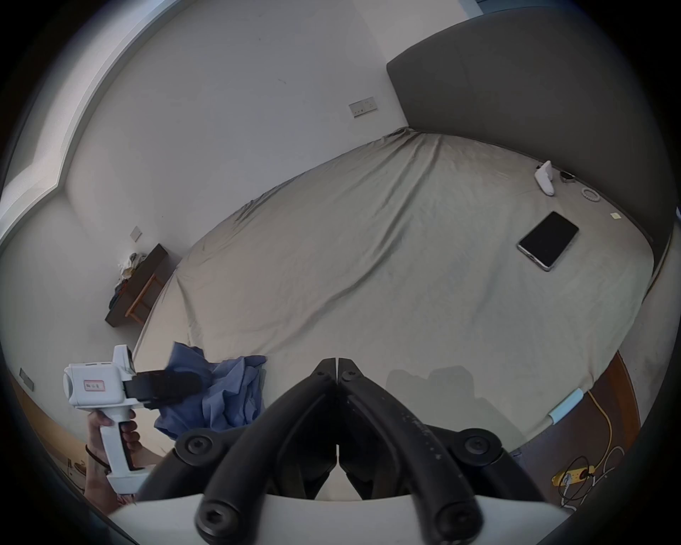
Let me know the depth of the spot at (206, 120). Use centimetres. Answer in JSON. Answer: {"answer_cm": 88.5}
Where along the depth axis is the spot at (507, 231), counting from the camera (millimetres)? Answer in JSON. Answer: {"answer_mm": 277}
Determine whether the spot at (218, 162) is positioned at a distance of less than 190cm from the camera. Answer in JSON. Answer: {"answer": true}
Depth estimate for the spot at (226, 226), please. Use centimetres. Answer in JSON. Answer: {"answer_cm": 119.1}
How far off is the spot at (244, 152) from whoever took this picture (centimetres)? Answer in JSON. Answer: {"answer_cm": 109.7}
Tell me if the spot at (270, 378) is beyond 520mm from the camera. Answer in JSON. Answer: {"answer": false}
